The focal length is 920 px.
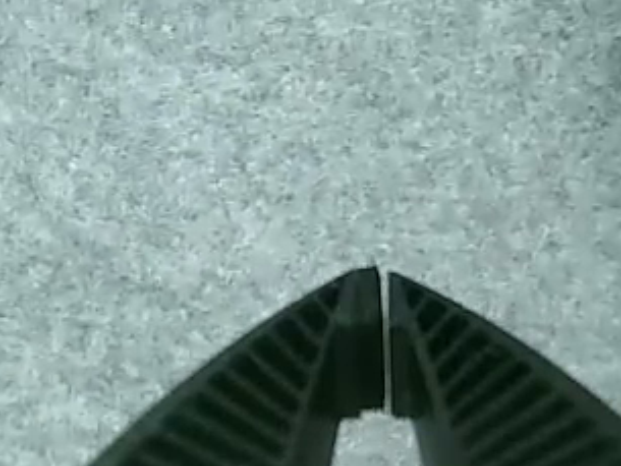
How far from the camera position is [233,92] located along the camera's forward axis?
225mm

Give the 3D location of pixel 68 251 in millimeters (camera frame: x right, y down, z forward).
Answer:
(-62, 4, 250)

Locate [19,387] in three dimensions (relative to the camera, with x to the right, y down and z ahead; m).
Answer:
(-0.076, 0.040, 0.262)

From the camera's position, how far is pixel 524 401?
10.2 cm

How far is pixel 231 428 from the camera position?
10.3 cm

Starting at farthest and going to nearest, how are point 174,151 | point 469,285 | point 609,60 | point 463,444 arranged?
1. point 174,151
2. point 469,285
3. point 609,60
4. point 463,444

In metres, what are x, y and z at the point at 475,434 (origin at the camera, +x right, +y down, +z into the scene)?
(0.018, 0.021, 0.099)

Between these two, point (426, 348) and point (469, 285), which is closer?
point (426, 348)

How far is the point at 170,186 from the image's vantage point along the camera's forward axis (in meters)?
0.236

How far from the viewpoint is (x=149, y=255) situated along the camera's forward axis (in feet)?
0.790

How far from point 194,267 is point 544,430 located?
15.0cm

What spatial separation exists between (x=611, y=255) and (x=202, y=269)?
10.0cm

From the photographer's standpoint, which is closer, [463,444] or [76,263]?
[463,444]

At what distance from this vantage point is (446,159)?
8.21 inches

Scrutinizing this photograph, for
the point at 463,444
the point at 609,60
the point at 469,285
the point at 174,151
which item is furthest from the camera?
the point at 174,151

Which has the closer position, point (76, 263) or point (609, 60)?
point (609, 60)

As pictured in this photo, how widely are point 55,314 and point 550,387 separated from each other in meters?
0.177

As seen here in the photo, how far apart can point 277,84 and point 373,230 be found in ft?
0.137

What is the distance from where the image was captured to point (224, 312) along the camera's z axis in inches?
9.29

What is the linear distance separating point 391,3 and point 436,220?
2.03 inches

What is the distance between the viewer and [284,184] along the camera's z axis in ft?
0.736

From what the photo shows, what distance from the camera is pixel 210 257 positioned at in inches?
9.24

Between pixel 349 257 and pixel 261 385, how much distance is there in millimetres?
112
